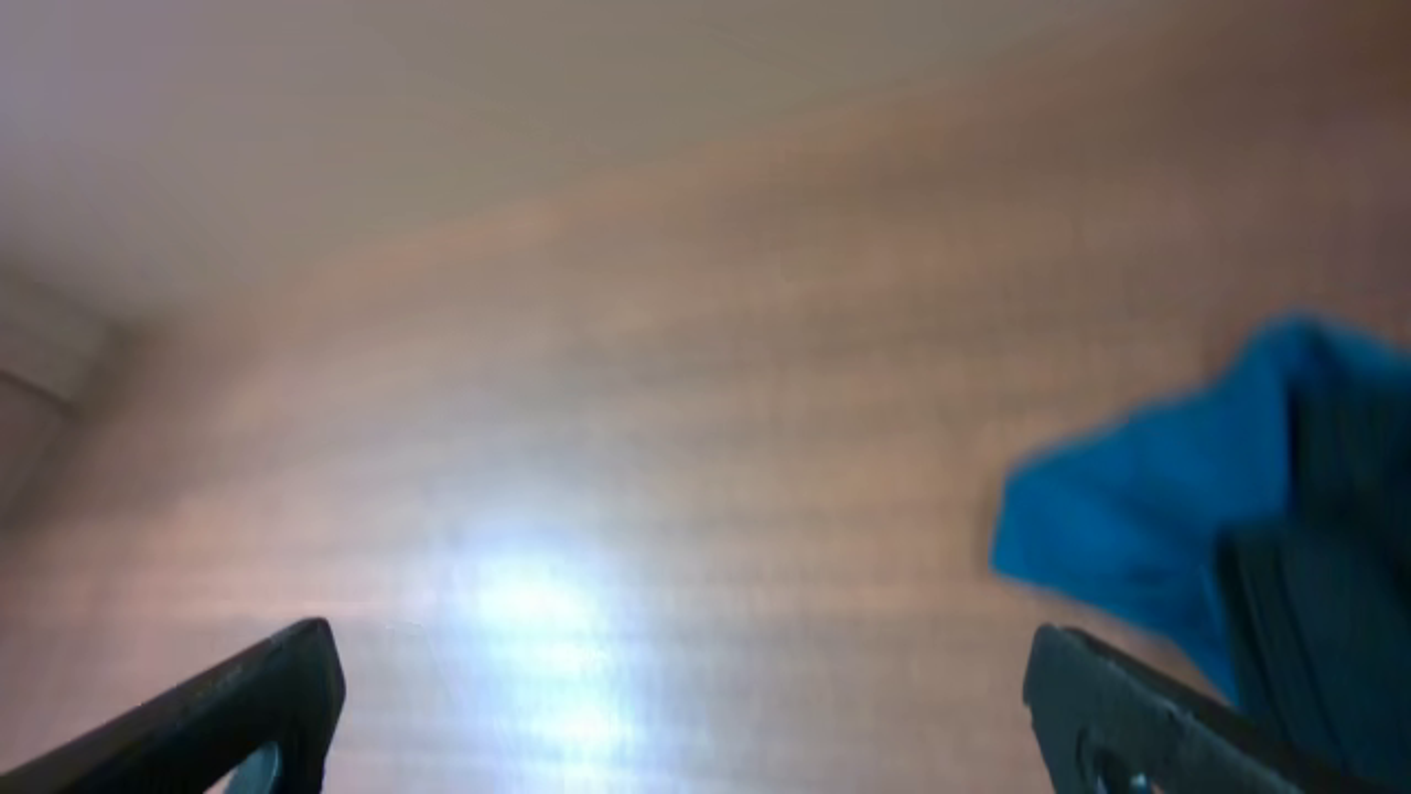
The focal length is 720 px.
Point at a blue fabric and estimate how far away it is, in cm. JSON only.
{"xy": [1118, 508], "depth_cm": 32.3}
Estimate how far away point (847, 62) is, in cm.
52.0
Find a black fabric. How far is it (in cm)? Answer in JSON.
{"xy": [1315, 563], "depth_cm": 26.9}
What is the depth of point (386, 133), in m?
0.606
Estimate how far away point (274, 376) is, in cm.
69.1
